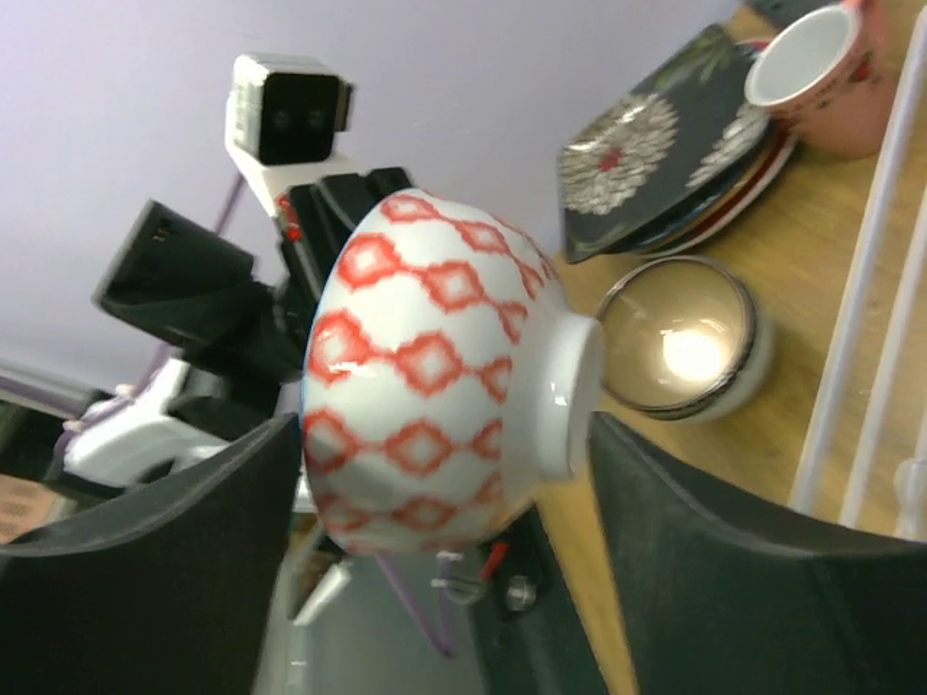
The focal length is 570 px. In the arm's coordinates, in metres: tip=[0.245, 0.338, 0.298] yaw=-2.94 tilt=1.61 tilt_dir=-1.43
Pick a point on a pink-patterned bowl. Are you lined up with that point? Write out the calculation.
Pink-patterned bowl: pixel (452, 382)
Spot straight below the gripper: (444, 425)
Gap right in the image ≈ 0.016 m
Gap up in the image ≈ 0.000 m
Image right, in the arm's axes = (cos(yaw), sin(yaw)) = (cos(-2.94), sin(-2.94)) = (-0.980, -0.200)
Image up, in the arm's axes = (-sin(yaw), cos(yaw)) = (0.200, -0.980)
Move = gap right * image right + gap up * image up = 0.016 * (-0.980, -0.200) + 0.000 * (0.200, -0.980) = (-0.016, -0.003) m
New position = tip + move = (0.245, 0.338) + (-0.016, -0.003) = (0.229, 0.335) m
Length of the move = sqrt((-0.016)^2 + (-0.003)^2) = 0.016 m
Lined up (within 0.02 m)? 0.016 < 0.02, so yes
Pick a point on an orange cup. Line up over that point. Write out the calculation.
Orange cup: pixel (821, 80)
Spot straight below the gripper: (444, 425)
Gap right in the image ≈ 0.127 m
Gap up in the image ≈ 0.262 m
Image right, in the arm's axes = (cos(yaw), sin(yaw)) = (cos(-2.94), sin(-2.94)) = (-0.980, -0.200)
Image up, in the arm's axes = (-sin(yaw), cos(yaw)) = (0.200, -0.980)
Move = gap right * image right + gap up * image up = 0.127 * (-0.980, -0.200) + 0.262 * (0.200, -0.980) = (-0.072, -0.282) m
New position = tip + move = (0.245, 0.338) + (-0.072, -0.282) = (0.173, 0.056) m
Length of the move = sqrt((-0.072)^2 + (-0.282)^2) = 0.291 m
Already lined up (within 0.02 m)? 0.291 >= 0.02, so no
